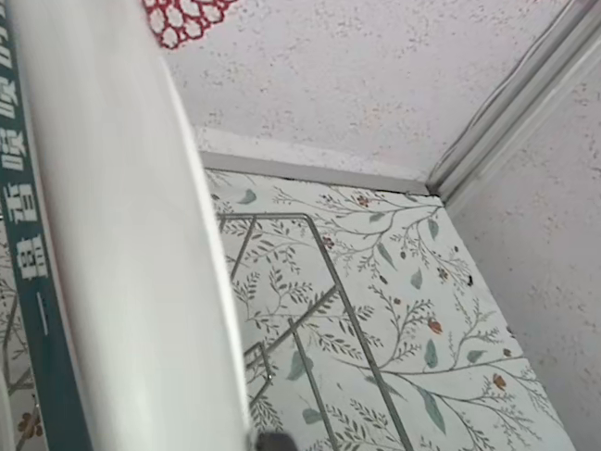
Operator: Compute the depth of pixel [550, 90] in camera coordinates. Roughly is fine.
Robot: 0.73 m.
Operator: Camera-to-pixel [470, 83] range? Roughly is fine.
Robot: 0.74 m.
Operator: the depth at pixel [301, 402]? Roughly is fine.
Robot: 0.52 m.
Operator: What depth does the camera see pixel [534, 304] at? Roughly is fine.
Robot: 0.76 m.
Operator: Pixel [230, 121] is how far from the camera? Roughly is fine.
Robot: 0.67 m.
Operator: 1 m — is pixel [456, 181] closer than that to the camera? Answer yes or no.
Robot: Yes.
Operator: How far apart are pixel [535, 99] and pixel [534, 304] in real space, point to point? Roughly is fine.
Robot: 0.22 m.
Operator: what is distance of pixel [535, 99] to the camera
Roughly is fine.
Robot: 0.74 m.
